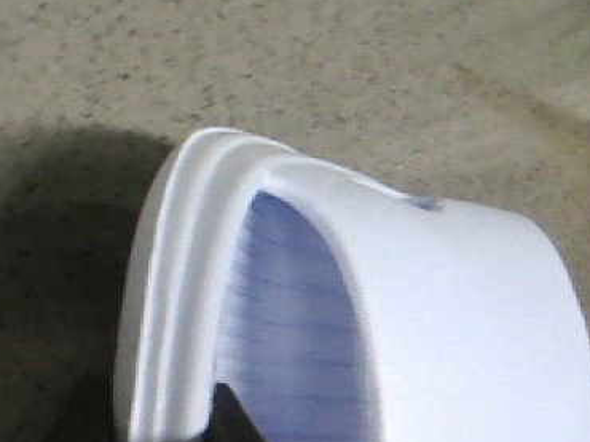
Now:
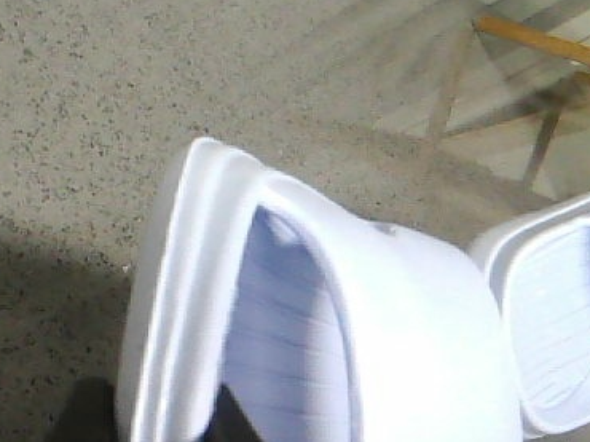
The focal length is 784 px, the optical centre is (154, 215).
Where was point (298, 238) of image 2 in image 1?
moved
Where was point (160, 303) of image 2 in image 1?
moved
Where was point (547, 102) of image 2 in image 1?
out of view
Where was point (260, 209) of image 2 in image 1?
moved
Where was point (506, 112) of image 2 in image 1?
out of view
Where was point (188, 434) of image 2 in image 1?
moved
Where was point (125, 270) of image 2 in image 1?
hidden
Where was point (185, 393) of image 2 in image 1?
moved
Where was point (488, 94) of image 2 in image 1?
out of view
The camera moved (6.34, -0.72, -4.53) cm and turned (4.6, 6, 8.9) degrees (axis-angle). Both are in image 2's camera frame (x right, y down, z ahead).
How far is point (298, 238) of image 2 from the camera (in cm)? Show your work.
Match in image 1: it moved, so can't triangulate
Depth ≈ 15.2 cm
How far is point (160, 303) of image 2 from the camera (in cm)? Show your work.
Match in image 1: it moved, so can't triangulate
Depth ≈ 10.3 cm
